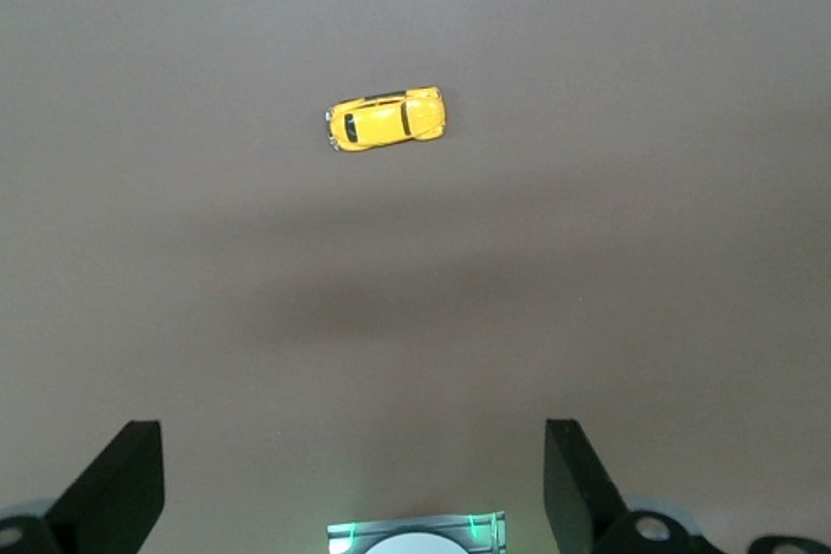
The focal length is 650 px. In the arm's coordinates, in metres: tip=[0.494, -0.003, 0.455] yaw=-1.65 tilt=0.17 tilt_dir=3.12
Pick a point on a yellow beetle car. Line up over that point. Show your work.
Yellow beetle car: pixel (382, 119)
Where the gripper would land: (379, 133)
Error right in the picture ≈ 0.002 m
Error up in the picture ≈ 0.012 m
Picture right, in the arm's axes = (cos(yaw), sin(yaw)) = (cos(-1.65), sin(-1.65)) = (-0.079, -0.997)
Picture up, in the arm's axes = (-sin(yaw), cos(yaw)) = (0.997, -0.079)
Move = error right * picture right + error up * picture up = 0.002 * (-0.079, -0.997) + 0.012 * (0.997, -0.079) = (0.012, -0.003) m
Target = tip + move = (0.494, -0.003) + (0.012, -0.003) = (0.506, -0.006) m
Length of the move = sqrt(0.012^2 + (-0.003)^2) = 0.012 m
Lined up before the move (within 0.02 m)? 0.012 < 0.02, so yes
